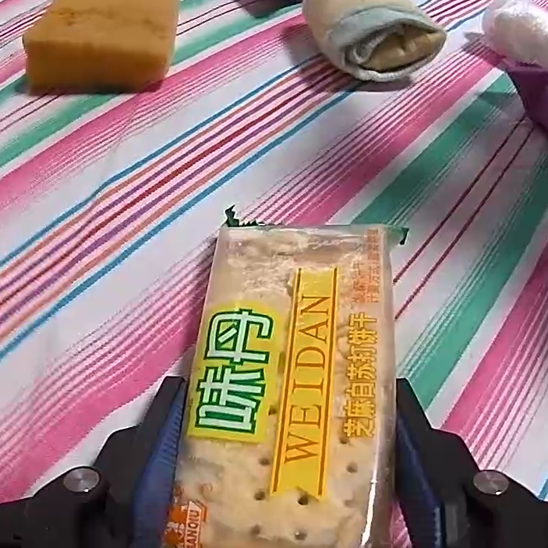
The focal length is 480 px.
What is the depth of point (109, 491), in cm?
7.3
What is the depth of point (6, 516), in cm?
6.8
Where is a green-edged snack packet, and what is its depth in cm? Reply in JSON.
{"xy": [280, 509], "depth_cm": 9.0}
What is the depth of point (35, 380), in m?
0.125
